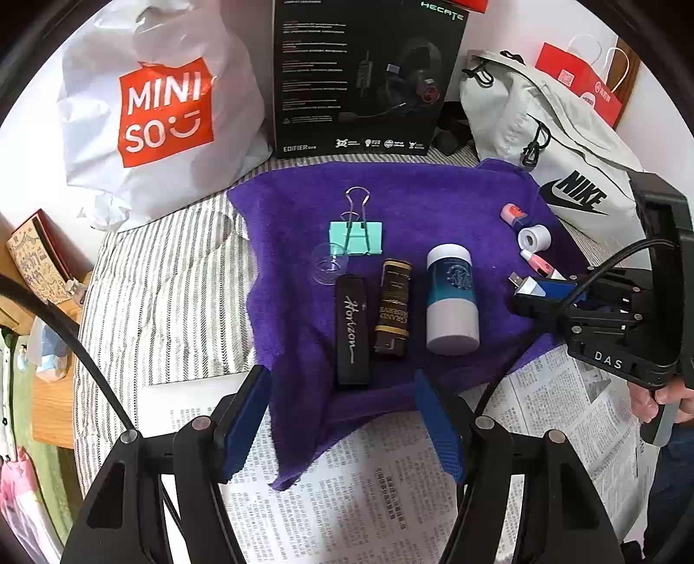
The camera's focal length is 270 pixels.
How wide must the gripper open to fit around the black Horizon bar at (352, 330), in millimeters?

Maybe 21 millimeters.

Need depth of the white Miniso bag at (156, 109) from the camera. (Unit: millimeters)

122 millimeters from the camera.

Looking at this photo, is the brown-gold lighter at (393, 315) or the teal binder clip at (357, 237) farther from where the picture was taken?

The teal binder clip is further away.

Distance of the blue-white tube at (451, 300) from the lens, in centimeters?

It's roughly 15.8 centimeters from the lens.

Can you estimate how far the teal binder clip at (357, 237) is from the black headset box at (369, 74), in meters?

Looks like 0.192 meters.

